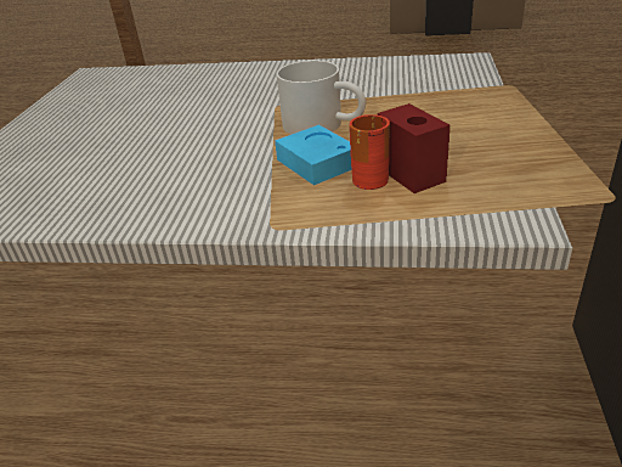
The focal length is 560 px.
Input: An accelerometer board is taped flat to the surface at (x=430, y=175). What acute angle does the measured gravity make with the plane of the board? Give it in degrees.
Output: 0°
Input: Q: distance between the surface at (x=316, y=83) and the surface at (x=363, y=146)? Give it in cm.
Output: 15.5 cm
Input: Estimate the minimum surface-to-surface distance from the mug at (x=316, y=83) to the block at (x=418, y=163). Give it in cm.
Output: 8.6 cm
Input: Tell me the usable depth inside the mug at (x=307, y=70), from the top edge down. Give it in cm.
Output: 7.0 cm
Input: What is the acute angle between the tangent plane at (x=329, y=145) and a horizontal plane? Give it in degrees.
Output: 6°
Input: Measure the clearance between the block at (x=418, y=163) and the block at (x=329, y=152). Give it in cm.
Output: 2.2 cm
